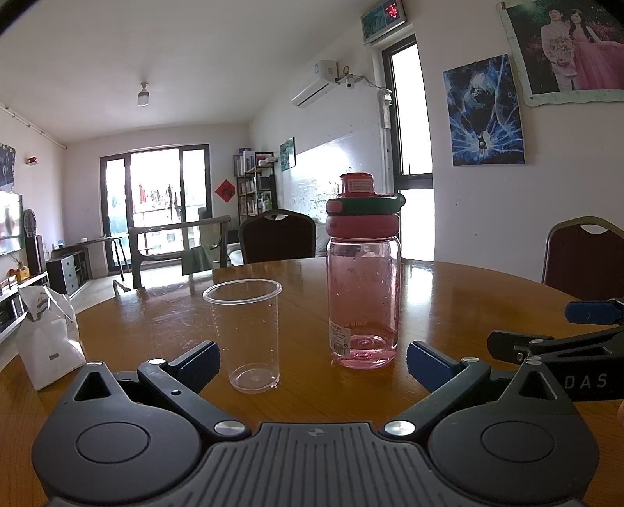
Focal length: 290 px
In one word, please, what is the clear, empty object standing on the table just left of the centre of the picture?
Cup
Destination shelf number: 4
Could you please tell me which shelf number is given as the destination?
Shelf 4
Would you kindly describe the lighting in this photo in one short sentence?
Bright daylight comes in through the windows, which look overexposed, while the room itself is more softly lit.
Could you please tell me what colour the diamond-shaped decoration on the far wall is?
Red
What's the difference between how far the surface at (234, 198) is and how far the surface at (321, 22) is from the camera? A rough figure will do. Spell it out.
Three hundred ten centimetres.
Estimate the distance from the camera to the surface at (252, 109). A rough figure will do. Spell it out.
Three hundred ninety-nine centimetres.
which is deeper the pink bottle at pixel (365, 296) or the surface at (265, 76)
The surface at (265, 76).
